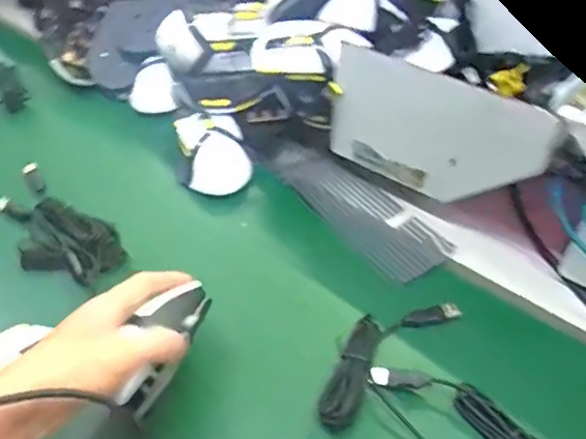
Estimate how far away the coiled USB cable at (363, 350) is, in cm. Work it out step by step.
Edges: (453, 303), (326, 429)
Actual size ≈ 14.2 cm
Size in pixels = √((453 − 326)² + (429 − 303)²) = 179 px
Focal length ≈ 610 px
Distance from the camera = focal length × actual size ÷ size in pixels = 610 × 14.2 ÷ 179 = 48.4 cm
